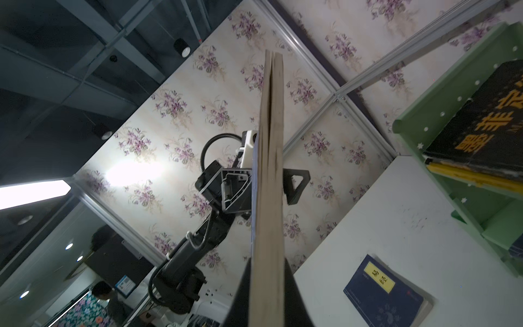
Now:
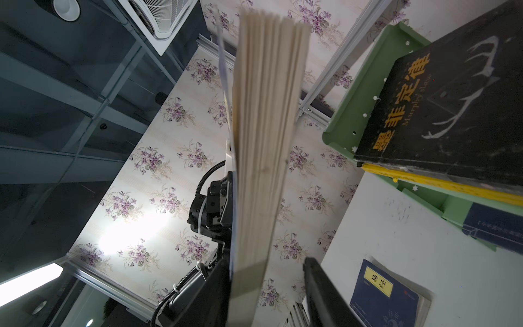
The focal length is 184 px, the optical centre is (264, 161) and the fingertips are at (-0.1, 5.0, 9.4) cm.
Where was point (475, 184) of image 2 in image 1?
out of view
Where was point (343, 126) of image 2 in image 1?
[418, 118]
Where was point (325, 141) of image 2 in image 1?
[395, 129]
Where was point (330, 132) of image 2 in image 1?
[404, 121]
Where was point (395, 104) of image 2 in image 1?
[496, 109]
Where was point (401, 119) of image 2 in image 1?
[506, 125]
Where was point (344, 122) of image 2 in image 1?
[421, 114]
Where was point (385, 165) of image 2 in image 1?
[477, 167]
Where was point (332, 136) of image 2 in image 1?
[404, 126]
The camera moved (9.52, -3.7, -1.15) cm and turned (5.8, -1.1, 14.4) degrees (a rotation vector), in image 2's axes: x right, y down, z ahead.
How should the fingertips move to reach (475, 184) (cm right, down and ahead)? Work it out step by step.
Same point in image 1: out of view, so can't triangulate
Depth by eye ≈ 12.2 cm
Right of the camera = (x − centre x) × depth ÷ focal length = (475 − 264) × 12.2 ÷ 184 = 14.0 cm
Down from the camera = (y − centre y) × depth ÷ focal length = (184 − 161) × 12.2 ÷ 184 = 1.5 cm
Offset = (right, down, depth) − fingertips = (14.0, 1.5, 12.2) − (-0.1, 5.0, 9.4) = (14.1, -3.5, 2.8) cm
Between the fingers? no
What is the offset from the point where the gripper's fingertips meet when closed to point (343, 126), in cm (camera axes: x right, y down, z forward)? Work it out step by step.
Same point in image 1: (418, 118)
Lens distortion: small
Corrected for the turn = (418, 118) rotated by (-5.8, 1.1, -14.4) degrees = (406, 100)
Disparity in x = 406 − 343 = 63 px
Pixels from centre = 406 − 264 = 142 px
Depth = (focal length × move right − pixels from centre × move ahead) ÷ disparity = (184 × 9.52 − 142 × (-1.15)) ÷ 63 = (1751.68 − (-163.3)) ÷ 63 = 1914.98 ÷ 63 = 30.4 cm
Right of the camera ≈ 13.0 cm
Down from the camera ≈ -5.5 cm
Offset = (right, down, depth) − fingertips = (13.0, -5.5, 30.4) − (-0.1, 5.0, 9.4) = (13.1, -10.5, 21.0) cm
Between the fingers? no
